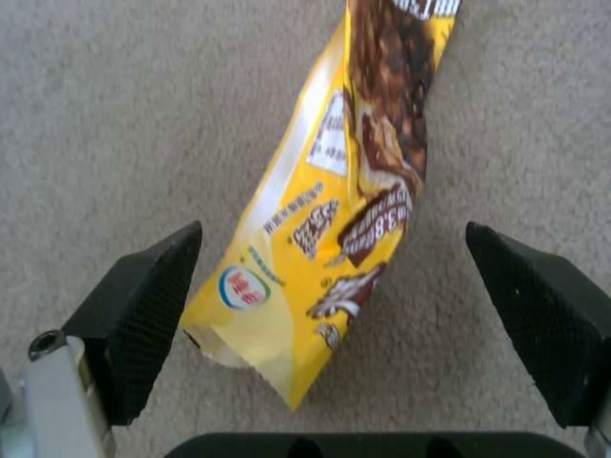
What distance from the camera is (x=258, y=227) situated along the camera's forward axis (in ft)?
0.426

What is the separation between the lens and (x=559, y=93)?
5.88 inches

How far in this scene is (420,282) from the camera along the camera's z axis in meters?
0.138

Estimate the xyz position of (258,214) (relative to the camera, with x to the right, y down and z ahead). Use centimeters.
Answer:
(-2.1, -0.5, 13.3)

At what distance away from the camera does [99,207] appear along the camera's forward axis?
0.528 feet

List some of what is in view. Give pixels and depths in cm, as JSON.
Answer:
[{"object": "yellow snack wrapper", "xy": [331, 210], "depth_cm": 12.6}, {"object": "carpet", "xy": [95, 95], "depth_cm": 17.8}]

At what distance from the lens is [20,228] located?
0.162m

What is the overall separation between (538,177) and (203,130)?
0.541 feet

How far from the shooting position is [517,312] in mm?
95

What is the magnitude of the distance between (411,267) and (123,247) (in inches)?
5.52

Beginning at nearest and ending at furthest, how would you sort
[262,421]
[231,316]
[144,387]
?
[144,387], [231,316], [262,421]

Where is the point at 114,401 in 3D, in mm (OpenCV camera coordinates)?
(-46, 31, 74)

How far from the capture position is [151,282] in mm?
88

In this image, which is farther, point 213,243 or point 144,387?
point 213,243

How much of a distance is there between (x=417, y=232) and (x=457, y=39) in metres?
0.085

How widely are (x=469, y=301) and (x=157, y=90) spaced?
0.592 feet

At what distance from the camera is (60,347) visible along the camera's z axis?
67 mm

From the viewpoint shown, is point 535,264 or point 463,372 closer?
point 535,264
